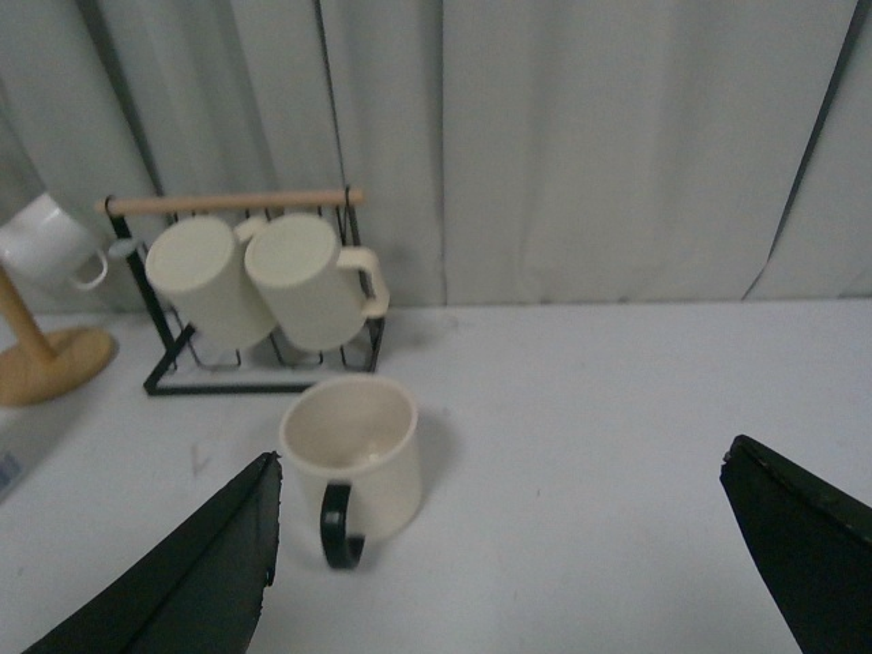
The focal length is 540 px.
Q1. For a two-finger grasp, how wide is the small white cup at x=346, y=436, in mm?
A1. 81mm

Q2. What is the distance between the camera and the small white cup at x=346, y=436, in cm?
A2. 43.9cm

